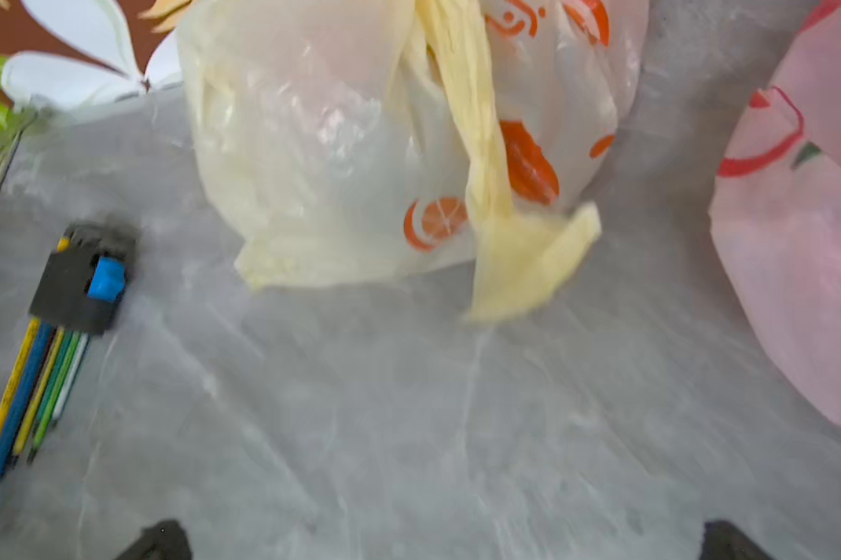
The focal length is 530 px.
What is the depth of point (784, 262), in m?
0.194
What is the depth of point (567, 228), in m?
0.126
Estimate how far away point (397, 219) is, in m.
0.219
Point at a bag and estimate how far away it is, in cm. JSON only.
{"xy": [413, 29], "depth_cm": 20.5}
